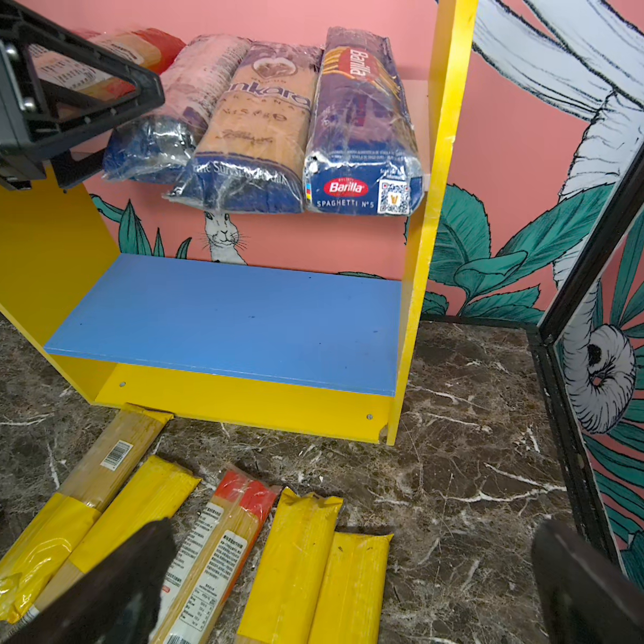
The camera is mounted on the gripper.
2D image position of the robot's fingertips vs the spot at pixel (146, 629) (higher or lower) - Higher
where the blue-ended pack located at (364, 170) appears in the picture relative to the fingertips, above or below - Above
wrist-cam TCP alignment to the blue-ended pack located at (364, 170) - Right by 0.006 metres and up by 0.072 metres
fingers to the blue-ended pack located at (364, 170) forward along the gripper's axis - 0.161 metres
